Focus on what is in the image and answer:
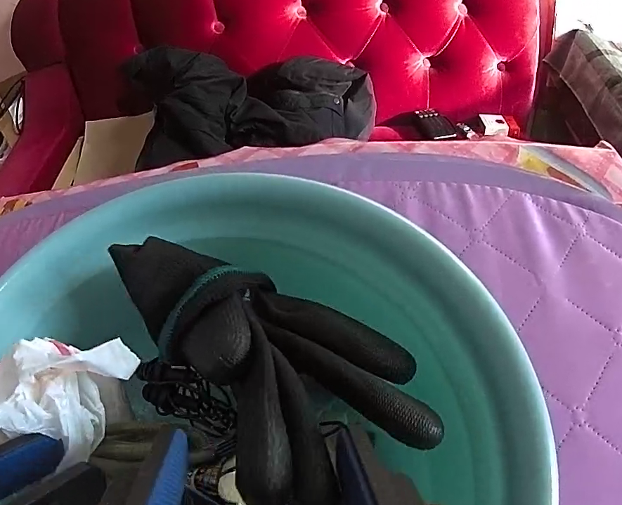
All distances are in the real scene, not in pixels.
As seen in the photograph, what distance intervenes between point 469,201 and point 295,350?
0.667ft

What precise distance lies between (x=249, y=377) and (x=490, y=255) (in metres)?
0.19

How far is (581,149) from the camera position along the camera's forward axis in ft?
1.18

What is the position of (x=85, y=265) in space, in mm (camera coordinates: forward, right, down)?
(199, -114, 4)

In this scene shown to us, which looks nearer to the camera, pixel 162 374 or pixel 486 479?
pixel 486 479

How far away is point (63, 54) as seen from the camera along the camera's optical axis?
854 mm

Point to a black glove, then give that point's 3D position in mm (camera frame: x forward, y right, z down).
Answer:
(272,392), at (127, -12, 43)

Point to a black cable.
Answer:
[188, 392]

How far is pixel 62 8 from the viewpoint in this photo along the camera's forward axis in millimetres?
792

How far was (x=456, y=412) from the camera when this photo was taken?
0.14 metres

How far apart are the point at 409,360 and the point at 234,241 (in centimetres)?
10.2

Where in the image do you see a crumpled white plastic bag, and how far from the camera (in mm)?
[40,392], 131 mm

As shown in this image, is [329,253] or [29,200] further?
[29,200]

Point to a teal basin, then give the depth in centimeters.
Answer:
(483, 315), 13.9 centimeters

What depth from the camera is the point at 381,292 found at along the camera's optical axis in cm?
17.4

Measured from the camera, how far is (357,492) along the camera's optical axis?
86 millimetres

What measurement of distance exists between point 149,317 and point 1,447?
83mm

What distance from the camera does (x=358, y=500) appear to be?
0.08 metres

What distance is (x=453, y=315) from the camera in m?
0.15

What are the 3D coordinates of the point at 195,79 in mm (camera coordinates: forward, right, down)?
(761, -210, -338)

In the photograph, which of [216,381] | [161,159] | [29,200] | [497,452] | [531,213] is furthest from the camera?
[161,159]
